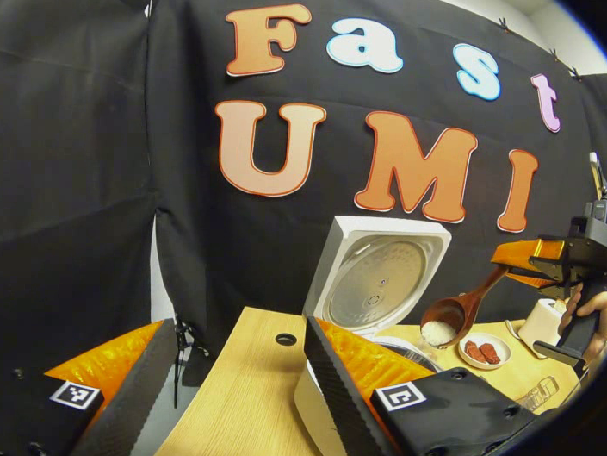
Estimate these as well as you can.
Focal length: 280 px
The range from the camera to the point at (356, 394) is 0.08 m.
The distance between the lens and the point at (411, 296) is 0.47 m.
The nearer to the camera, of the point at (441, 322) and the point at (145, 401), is the point at (145, 401).
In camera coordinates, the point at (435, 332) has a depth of 0.33 m.
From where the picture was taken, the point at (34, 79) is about 0.25 m away.
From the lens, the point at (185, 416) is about 0.34 m away.
